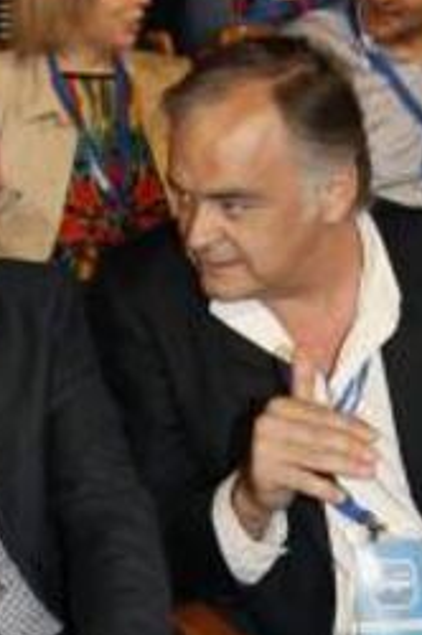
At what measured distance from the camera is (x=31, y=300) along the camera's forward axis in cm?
192

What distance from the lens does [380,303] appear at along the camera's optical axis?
6.69 ft

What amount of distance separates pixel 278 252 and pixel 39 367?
31 centimetres

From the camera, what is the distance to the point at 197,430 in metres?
2.02

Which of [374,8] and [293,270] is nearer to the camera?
[293,270]

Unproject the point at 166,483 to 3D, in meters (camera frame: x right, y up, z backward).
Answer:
(-0.06, -0.21, -2.01)

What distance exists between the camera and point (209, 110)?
1909mm

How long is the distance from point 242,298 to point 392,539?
1.13ft

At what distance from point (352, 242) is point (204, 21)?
253cm

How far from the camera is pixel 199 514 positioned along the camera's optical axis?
1912mm

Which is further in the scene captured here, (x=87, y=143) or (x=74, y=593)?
(x=87, y=143)

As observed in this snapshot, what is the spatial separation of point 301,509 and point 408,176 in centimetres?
150

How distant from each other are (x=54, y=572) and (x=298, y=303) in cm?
45

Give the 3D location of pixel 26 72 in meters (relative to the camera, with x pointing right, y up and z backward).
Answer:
(-0.36, 0.48, -3.22)

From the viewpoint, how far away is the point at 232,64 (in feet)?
6.38

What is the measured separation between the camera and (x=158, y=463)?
2023mm

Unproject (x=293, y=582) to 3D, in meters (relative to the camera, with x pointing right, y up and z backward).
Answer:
(0.10, -0.31, -1.90)

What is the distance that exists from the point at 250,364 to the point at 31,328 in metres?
0.28

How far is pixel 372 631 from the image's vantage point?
1904 millimetres

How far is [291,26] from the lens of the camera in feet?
10.9

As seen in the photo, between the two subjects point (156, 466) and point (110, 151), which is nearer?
point (156, 466)
